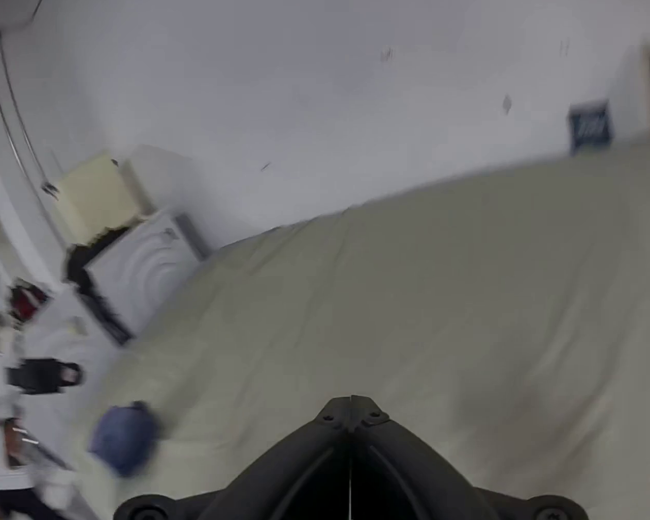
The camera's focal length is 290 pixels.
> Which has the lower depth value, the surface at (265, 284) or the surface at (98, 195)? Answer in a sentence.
The nearer one is the surface at (265, 284).
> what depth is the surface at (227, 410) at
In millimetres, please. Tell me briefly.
Estimated at 452 mm.
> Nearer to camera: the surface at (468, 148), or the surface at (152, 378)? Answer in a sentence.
Pretty sure it's the surface at (152, 378).
